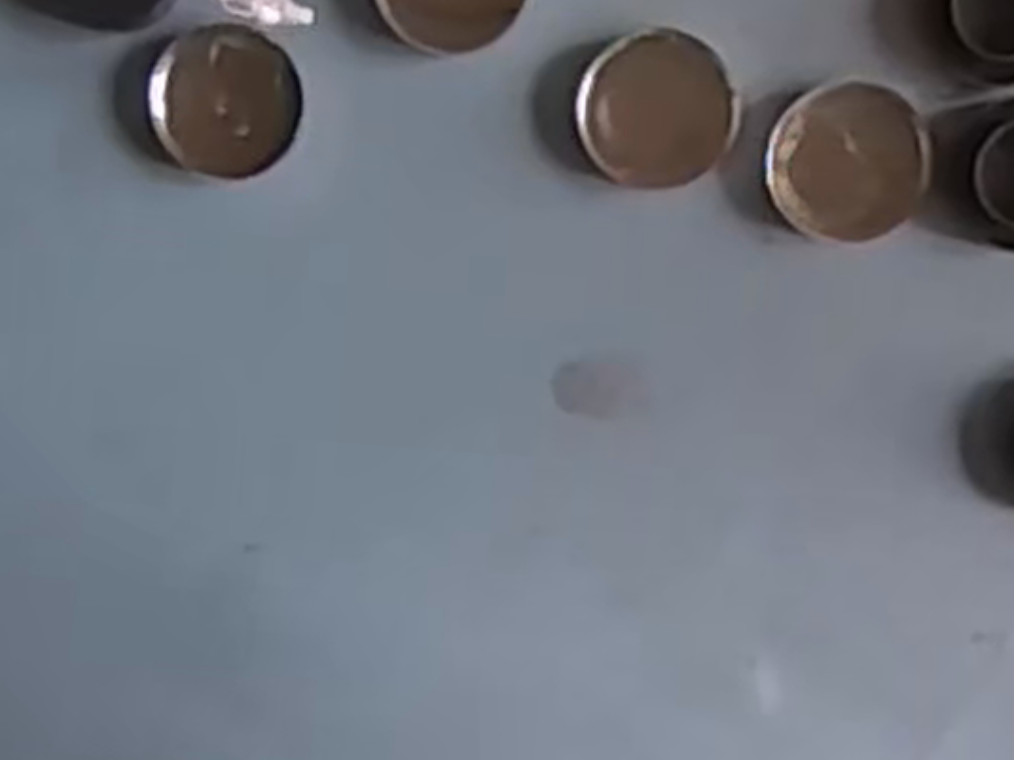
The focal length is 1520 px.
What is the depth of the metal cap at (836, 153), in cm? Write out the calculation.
Edge pixels: (761, 163), (932, 163)
True size ~ 3.7 cm
Size in pixels = 932 - 761 = 171 px
Depth = focal length * true size / size in pixels = 1520 * 3.7 / 171 = 32.9 cm
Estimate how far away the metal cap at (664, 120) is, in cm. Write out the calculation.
Edge pixels: (571, 110), (738, 110)
True size ~ 3.7 cm
Size in pixels = 738 - 571 = 167 px
Depth = focal length * true size / size in pixels = 1520 * 3.7 / 167 = 33.7 cm
